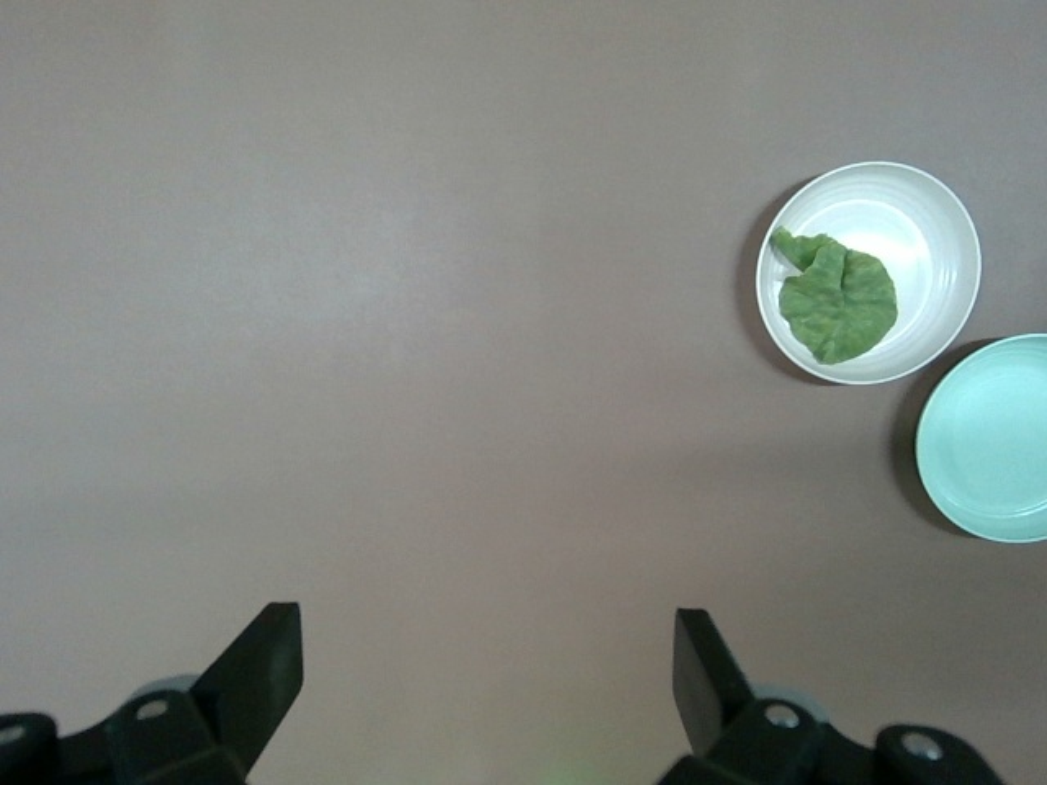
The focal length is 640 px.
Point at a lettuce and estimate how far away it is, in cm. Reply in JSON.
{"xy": [840, 298], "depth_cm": 57.7}
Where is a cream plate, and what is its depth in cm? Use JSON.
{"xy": [933, 229], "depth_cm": 57.0}
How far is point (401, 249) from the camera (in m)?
0.608
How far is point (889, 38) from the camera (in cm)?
55.9
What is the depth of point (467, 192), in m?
0.596
